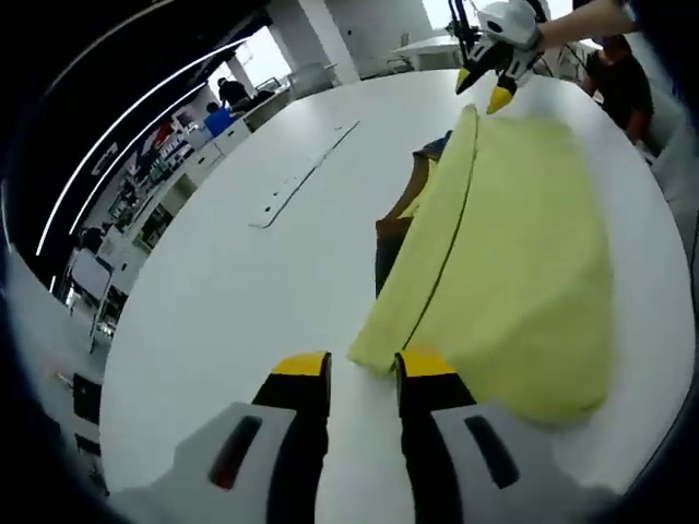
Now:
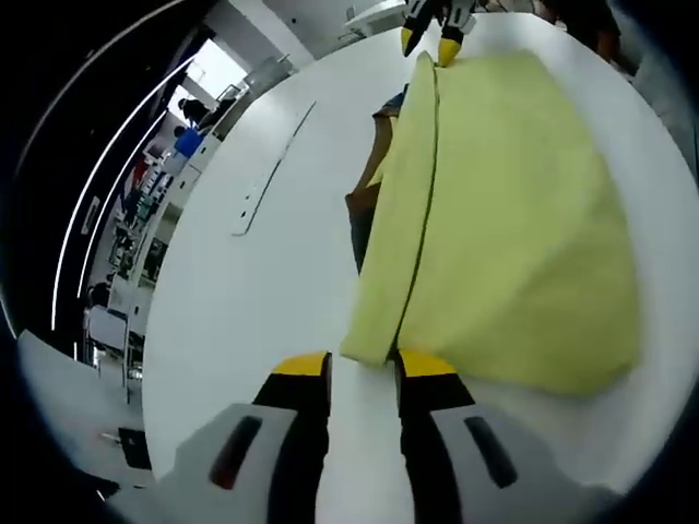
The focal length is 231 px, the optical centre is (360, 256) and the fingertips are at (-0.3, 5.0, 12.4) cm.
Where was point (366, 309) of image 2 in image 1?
[379, 323]
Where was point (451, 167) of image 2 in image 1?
[475, 220]
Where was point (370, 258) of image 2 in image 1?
[391, 280]
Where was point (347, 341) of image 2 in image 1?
[356, 346]
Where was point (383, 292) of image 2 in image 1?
[397, 311]
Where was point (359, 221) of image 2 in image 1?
[386, 246]
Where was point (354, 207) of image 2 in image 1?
[383, 233]
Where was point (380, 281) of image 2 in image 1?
[396, 301]
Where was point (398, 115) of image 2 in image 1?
[437, 159]
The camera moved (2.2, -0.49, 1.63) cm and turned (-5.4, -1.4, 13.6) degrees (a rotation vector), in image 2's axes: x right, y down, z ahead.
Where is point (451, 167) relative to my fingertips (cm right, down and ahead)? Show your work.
Match in image 1: (475, 220)
Lens distortion: too large to triangulate
Depth ≈ 14.5 cm
Right of the camera ≈ 6.4 cm
Down from the camera ≈ -6.3 cm
Offset = (right, down, depth) - fingertips = (6.4, -6.3, 14.5) - (-0.3, 5.0, 12.4) = (6.7, -11.3, 2.1) cm
Between the fingers? no
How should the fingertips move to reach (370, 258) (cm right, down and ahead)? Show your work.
Match in image 1: (391, 280)
Lens distortion: small
Corrected for the turn = (391, 280) rotated by (5.4, 1.4, -13.6) degrees = (399, 250)
Disparity in x = 399 - 370 = 29 px
Pixels from centre = 399 - 360 = 39 px
Depth = (focal length · move right - pixels from centre · move ahead) / disparity = (231 · 2.2 - 39 · 1.63) / 29 = (508.2 - 63.57) / 29 = 444.63 / 29 = 15.3 cm
Right of the camera = (x - centre x) · depth / focal length = (370 - 360) · 15.3 / 231 = 0.7 cm
Down from the camera = (y - centre y) · depth / focal length = (258 - 256) · 15.3 / 231 = 0.1 cm
Offset = (right, down, depth) - fingertips = (0.7, 0.1, 15.3) - (-0.3, 5.0, 12.4) = (1.0, -4.9, 2.9) cm
Between the fingers? no
